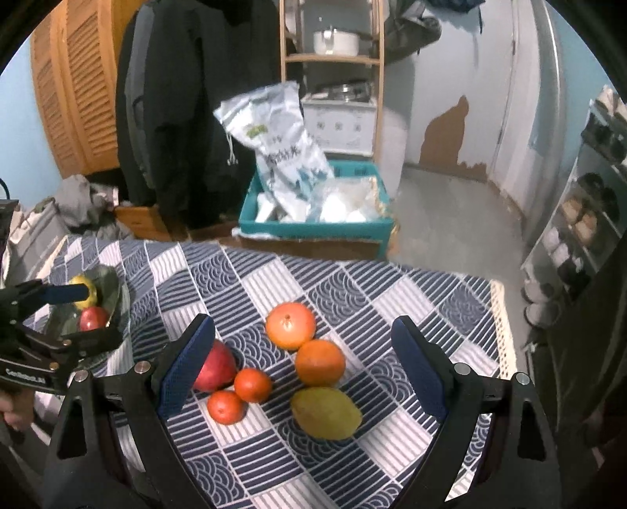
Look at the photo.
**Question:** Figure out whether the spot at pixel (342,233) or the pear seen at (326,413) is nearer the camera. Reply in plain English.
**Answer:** The pear seen at (326,413), I think.

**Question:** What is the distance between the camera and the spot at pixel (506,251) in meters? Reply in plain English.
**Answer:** Estimated at 0.901 m.

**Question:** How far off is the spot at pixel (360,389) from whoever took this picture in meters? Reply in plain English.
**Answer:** Maybe 0.274 m.

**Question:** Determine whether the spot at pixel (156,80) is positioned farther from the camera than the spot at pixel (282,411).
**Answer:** yes

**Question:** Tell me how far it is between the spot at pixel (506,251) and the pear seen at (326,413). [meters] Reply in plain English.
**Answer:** I get 1.227 m.

